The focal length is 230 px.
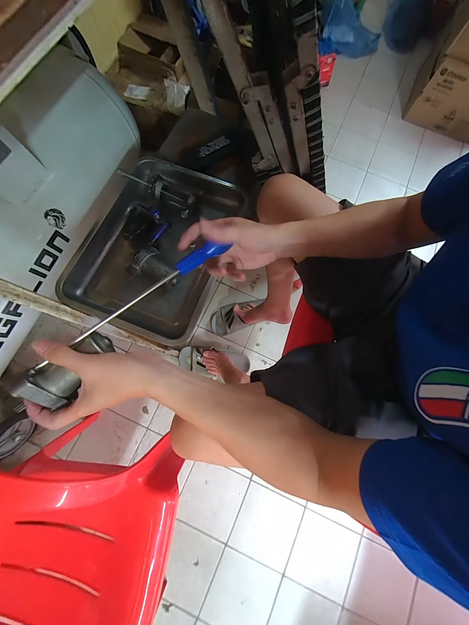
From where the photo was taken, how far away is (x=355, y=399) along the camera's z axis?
0.346 metres

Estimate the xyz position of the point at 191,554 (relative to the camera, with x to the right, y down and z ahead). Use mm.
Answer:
(-131, 758, 748)

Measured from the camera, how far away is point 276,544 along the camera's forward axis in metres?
0.770

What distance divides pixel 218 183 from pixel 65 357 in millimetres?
468

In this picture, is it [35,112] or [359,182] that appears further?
[359,182]

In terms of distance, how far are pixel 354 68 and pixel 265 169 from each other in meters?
1.244

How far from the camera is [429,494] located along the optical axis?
174 millimetres

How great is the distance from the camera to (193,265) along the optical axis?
31.6cm

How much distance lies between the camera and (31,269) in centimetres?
60.5

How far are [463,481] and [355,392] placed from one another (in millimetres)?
194

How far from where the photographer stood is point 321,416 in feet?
1.124

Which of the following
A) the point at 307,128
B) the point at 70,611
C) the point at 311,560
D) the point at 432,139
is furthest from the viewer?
the point at 432,139

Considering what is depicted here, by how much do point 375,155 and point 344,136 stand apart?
0.180 metres

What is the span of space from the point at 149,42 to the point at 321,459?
1.541 meters

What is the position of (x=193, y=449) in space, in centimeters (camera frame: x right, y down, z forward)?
(-5.4, 18.4, 31.9)

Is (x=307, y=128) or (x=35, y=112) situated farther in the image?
(x=35, y=112)

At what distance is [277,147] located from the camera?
438 mm

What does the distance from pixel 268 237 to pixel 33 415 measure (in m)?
0.356

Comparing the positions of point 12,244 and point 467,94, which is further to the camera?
point 467,94

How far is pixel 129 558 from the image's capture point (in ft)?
1.431

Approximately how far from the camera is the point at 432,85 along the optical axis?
91.1 centimetres

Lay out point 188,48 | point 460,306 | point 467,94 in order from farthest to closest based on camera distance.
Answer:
point 467,94
point 188,48
point 460,306

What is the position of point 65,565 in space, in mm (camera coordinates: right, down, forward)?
(-316, 474, 458)
